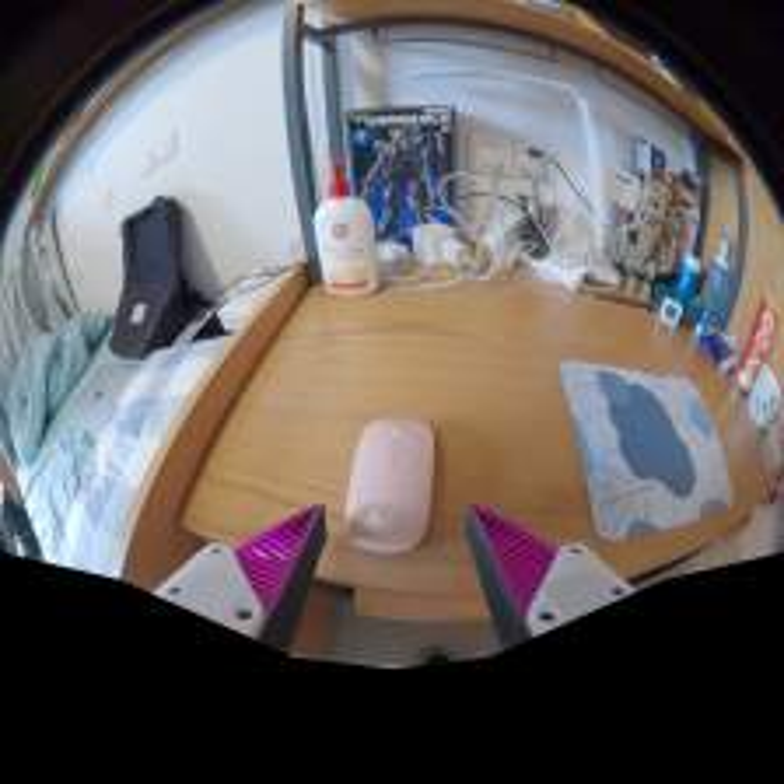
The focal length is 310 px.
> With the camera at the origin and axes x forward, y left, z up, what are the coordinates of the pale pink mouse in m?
(0.210, 0.002, -0.066)
